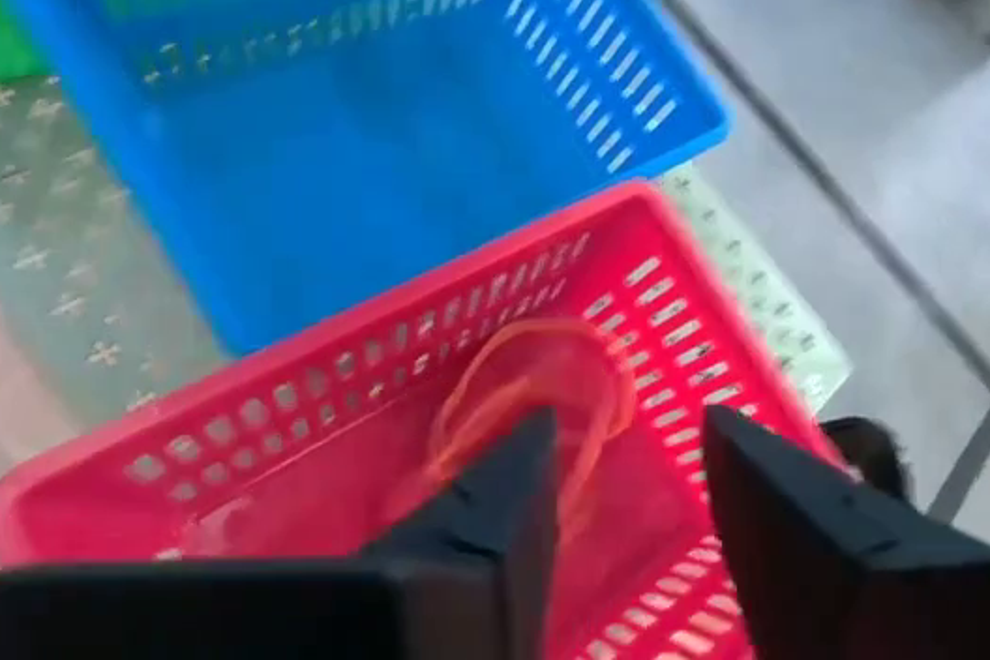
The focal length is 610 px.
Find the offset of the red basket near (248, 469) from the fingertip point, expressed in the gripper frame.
left by 3.7 inches, down by 1.2 inches, forward by 1.2 inches

